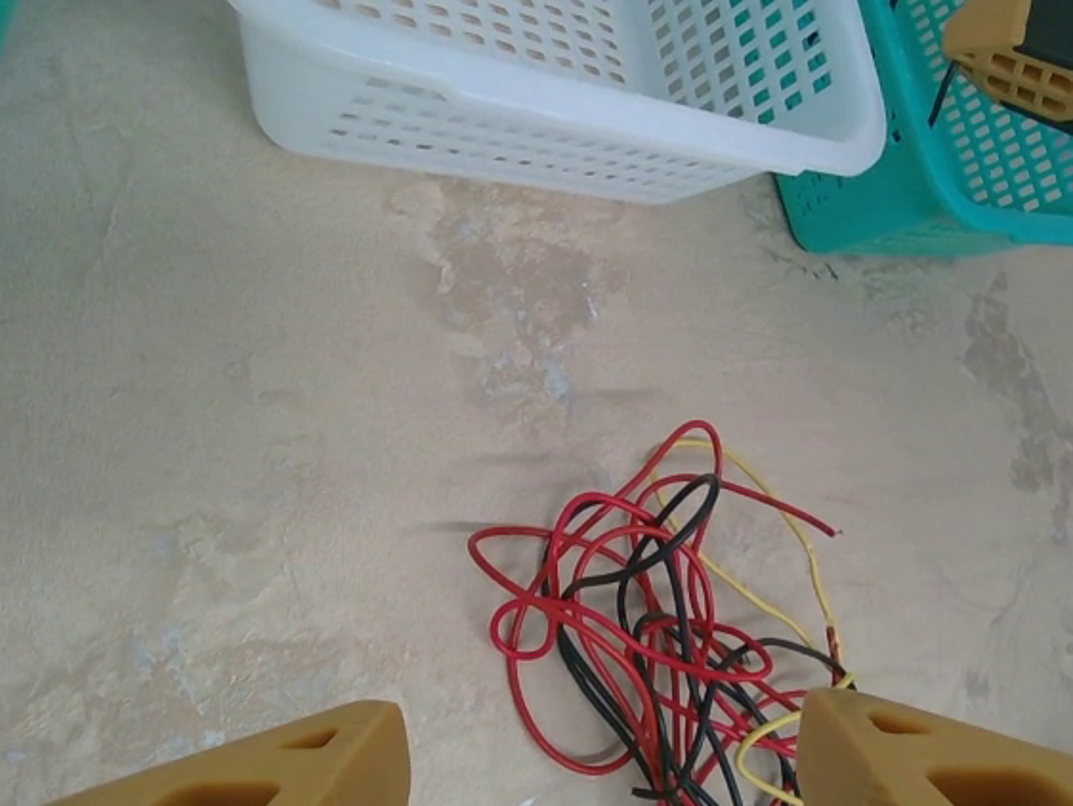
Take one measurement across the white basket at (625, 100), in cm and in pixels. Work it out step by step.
True span ≈ 24.1 cm
Opposite edges: (252, 101), (881, 101)
Span in the image = 881 − 252 = 629 px
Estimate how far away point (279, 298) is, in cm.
26.2
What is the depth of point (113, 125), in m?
0.245
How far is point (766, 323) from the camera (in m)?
0.400
